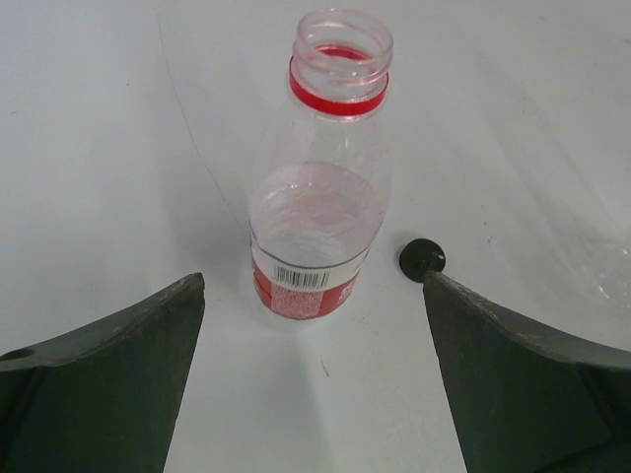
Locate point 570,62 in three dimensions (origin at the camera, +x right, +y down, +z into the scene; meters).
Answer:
(0.270, -0.190, 0.410)

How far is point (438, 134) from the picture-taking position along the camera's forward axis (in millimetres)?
336

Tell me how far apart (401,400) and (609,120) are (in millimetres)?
345

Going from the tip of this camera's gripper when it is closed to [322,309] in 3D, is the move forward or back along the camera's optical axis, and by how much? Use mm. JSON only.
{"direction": "forward", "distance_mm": 67}

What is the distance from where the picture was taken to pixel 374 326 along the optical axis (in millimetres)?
247

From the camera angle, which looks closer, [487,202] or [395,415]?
[395,415]

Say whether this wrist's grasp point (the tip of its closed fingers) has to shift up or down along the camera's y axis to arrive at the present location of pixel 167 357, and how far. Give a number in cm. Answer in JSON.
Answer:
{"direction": "down", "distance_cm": 1.8}

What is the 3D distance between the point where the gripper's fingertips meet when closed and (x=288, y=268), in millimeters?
26

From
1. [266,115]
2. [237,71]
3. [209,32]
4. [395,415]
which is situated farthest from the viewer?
[209,32]

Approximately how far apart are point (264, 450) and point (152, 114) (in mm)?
265

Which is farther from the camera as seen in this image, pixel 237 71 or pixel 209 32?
pixel 209 32

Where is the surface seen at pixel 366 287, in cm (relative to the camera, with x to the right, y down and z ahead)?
(3.2, 3.2, 26.0)

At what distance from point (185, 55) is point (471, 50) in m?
0.29

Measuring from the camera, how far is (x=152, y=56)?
0.35m

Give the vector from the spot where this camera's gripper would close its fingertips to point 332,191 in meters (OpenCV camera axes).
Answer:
(0.007, -0.037, 0.003)

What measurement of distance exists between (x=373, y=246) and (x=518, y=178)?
147 mm

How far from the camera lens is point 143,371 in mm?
99

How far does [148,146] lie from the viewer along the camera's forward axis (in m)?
0.30

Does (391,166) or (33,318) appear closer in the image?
(33,318)

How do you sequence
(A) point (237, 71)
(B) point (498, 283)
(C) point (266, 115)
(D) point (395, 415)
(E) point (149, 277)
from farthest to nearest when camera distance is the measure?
(A) point (237, 71) → (C) point (266, 115) → (B) point (498, 283) → (E) point (149, 277) → (D) point (395, 415)

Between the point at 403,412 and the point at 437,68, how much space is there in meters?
0.32

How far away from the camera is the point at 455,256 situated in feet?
0.91

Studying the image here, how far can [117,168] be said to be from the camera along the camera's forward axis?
286 mm

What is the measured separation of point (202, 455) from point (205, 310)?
8.0 centimetres

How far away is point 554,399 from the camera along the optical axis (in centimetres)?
6.9

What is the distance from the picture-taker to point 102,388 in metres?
0.08

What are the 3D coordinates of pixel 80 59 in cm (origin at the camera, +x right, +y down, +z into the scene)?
(-21.1, -15.9, 33.7)
